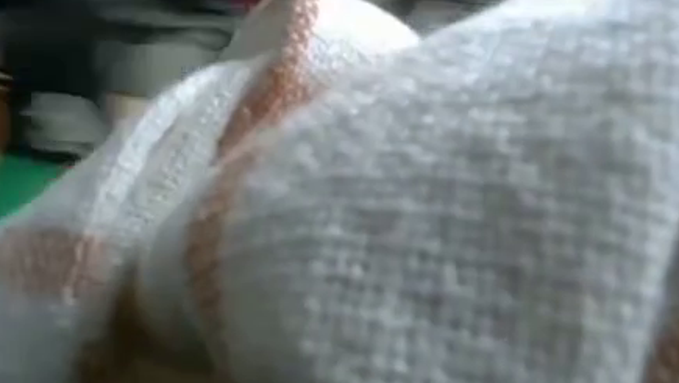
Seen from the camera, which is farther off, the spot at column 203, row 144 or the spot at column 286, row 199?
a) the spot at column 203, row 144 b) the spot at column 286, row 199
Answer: a) the spot at column 203, row 144
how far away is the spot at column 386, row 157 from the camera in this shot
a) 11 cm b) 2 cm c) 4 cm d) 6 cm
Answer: d) 6 cm
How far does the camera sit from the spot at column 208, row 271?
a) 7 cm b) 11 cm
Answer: a) 7 cm
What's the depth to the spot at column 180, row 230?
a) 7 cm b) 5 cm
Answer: a) 7 cm
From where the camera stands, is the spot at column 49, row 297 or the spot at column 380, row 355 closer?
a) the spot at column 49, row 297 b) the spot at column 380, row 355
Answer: b) the spot at column 380, row 355
